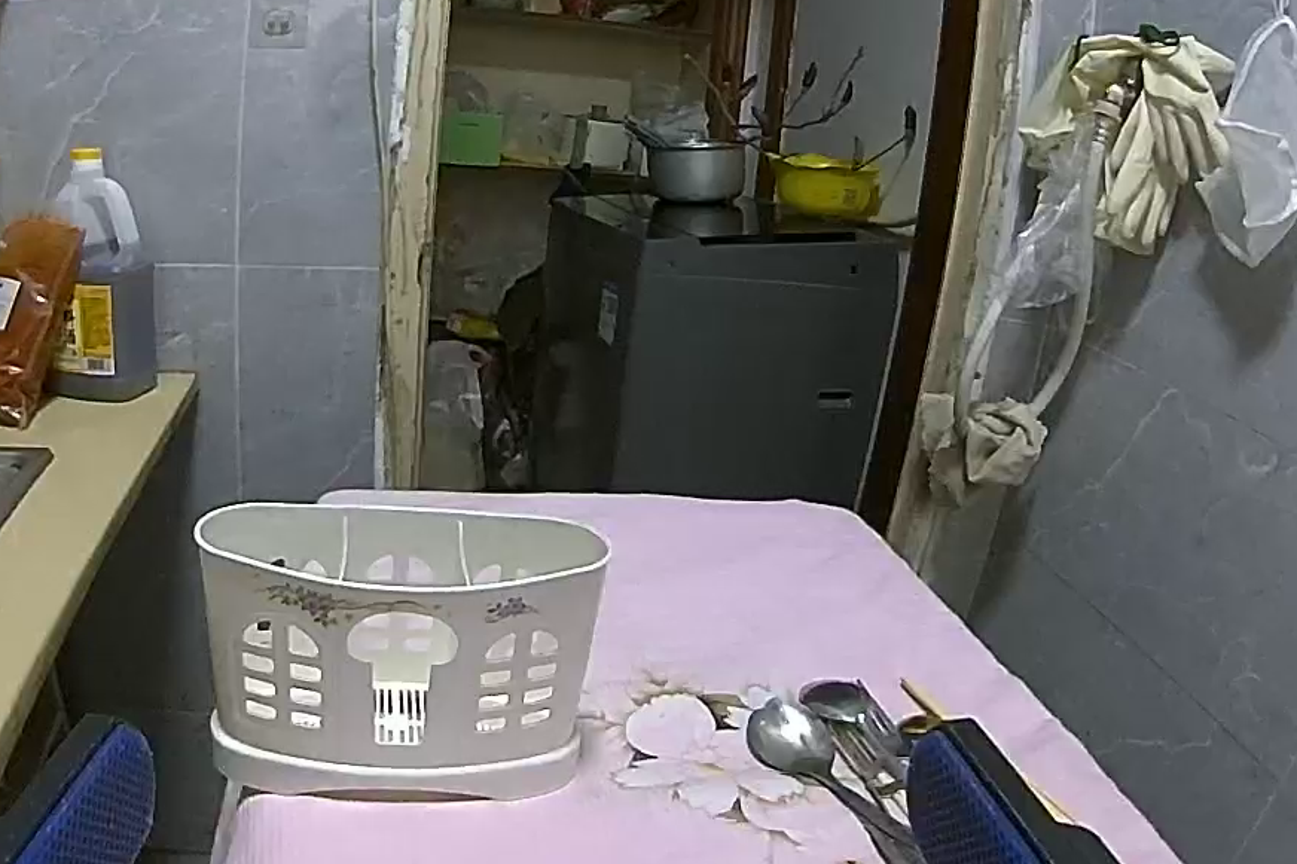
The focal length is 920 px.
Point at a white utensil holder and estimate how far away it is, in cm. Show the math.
Position in the image: (409, 652)
Endpoints: (212, 645), (586, 654)
Size in the image = √((586 - 212)² + (654 - 645)²) = 374 px
Physical size ≈ 17.3 cm
Distance from the camera = focal length · physical size / size in the image = 920 · 17.3 / 374 = 42.6 cm
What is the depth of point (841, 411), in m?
1.546
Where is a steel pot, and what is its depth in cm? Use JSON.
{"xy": [707, 168], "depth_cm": 162.5}
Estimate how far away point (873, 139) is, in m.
1.572
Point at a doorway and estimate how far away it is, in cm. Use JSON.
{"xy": [739, 21], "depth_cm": 200.6}
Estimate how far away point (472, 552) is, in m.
0.450
